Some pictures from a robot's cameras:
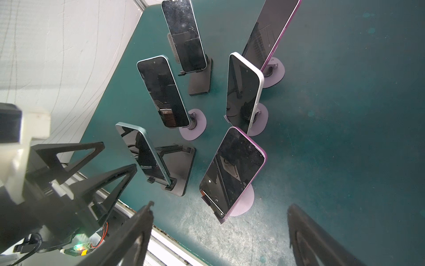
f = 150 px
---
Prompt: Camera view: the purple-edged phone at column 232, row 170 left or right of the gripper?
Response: right

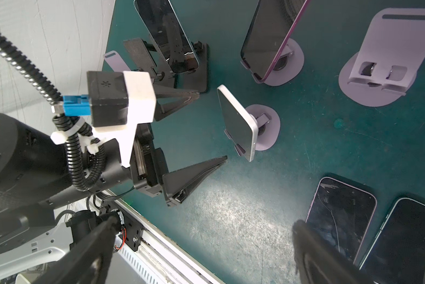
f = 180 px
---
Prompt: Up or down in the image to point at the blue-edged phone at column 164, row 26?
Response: up

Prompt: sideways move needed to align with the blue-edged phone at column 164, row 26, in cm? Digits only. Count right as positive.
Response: -6.6

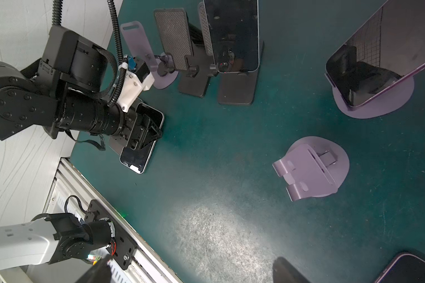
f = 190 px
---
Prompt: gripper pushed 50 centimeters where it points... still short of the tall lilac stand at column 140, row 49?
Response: no

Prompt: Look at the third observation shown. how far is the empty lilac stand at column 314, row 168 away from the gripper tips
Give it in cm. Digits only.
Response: 18.2

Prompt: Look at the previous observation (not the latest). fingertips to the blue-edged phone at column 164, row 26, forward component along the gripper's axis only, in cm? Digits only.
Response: 31.2

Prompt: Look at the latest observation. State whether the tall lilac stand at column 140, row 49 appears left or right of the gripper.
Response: left

